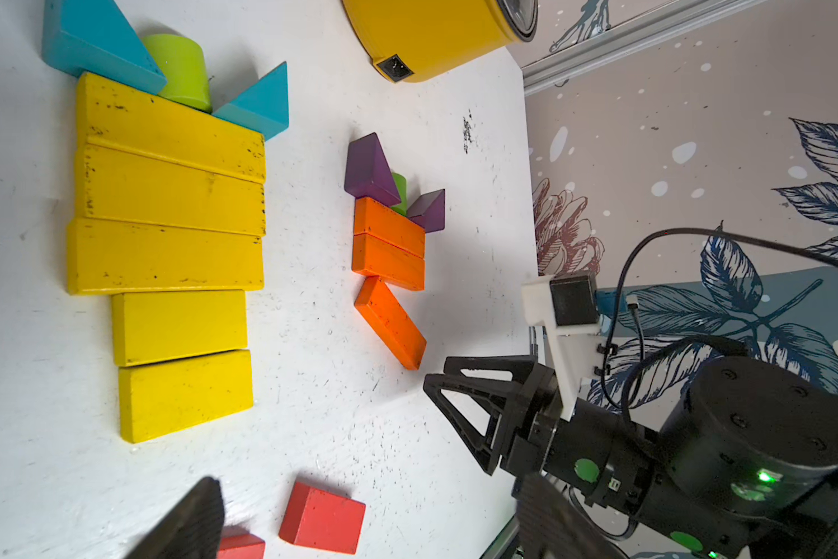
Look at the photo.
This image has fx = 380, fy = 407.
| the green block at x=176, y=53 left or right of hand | Left |
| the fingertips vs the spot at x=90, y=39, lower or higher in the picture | Lower |
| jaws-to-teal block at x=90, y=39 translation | Left by 111 mm, up by 100 mm and forward by 112 mm |
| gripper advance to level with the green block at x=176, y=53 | 156 mm |
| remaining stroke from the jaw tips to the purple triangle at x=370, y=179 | 228 mm |
